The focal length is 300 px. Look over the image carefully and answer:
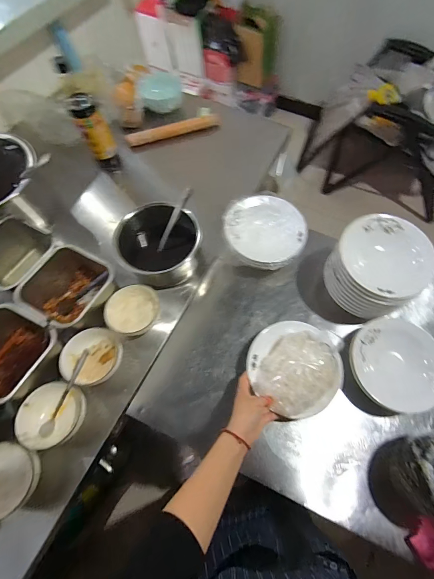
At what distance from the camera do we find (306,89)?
1.83 metres

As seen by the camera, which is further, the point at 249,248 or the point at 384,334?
the point at 249,248

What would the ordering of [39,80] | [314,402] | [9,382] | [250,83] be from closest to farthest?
1. [314,402]
2. [9,382]
3. [39,80]
4. [250,83]

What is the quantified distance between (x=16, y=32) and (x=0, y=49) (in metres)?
0.07

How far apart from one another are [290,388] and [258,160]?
830 millimetres

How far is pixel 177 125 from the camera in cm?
98.8

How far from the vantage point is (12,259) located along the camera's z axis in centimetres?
80.3

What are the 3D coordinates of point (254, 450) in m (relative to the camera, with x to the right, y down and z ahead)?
(0.078, 0.323, 0.597)

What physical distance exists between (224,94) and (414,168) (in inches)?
53.56

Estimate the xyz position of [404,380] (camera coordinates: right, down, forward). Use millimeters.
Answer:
(395, 191, 588)

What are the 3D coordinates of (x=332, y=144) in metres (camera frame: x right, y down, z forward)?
(0.728, -0.903, 1.809)

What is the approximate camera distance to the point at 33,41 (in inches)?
37.92

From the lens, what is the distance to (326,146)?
1835 mm

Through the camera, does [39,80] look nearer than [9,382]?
No

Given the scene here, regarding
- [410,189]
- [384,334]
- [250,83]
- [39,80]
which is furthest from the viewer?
[250,83]

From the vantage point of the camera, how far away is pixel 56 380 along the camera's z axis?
2.185 feet

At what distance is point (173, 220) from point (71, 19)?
82.2 cm

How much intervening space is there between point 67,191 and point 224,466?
1.01 meters

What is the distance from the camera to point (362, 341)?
613 mm

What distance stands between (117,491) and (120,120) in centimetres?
123.4

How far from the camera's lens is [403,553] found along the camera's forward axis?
0.50 m

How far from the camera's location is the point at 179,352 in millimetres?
689

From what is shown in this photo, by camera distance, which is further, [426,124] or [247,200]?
[426,124]
